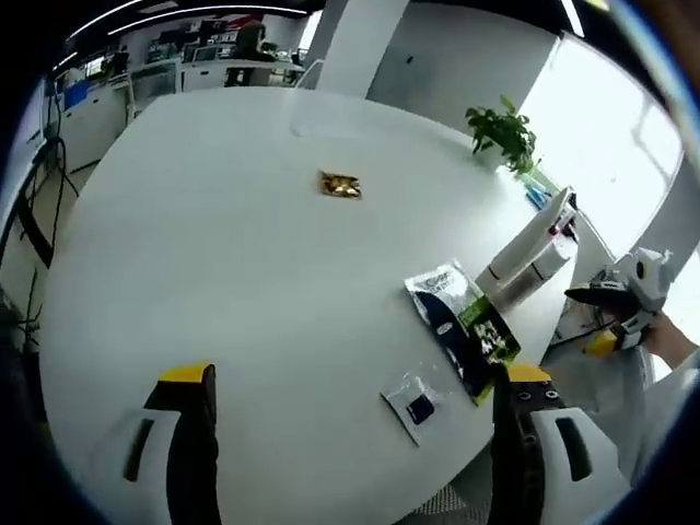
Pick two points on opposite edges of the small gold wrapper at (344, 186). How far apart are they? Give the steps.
Actual span ≈ 6.2 cm
Edge pixels: (320, 182), (360, 189)
Apparent span = √((360 - 320)² + (189 - 182)²) = 41 px
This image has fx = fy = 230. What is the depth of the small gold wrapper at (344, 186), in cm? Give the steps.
Distance from the camera = focal length × actual span / apparent span = 230 × 6.2 / 41 = 34.8 cm
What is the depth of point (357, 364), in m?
0.177
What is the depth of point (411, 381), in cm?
18.0
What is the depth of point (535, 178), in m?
1.672
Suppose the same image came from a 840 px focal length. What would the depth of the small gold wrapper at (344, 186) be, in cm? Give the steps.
Distance from the camera = focal length × actual span / apparent span = 840 × 6.2 / 41 = 127.0 cm
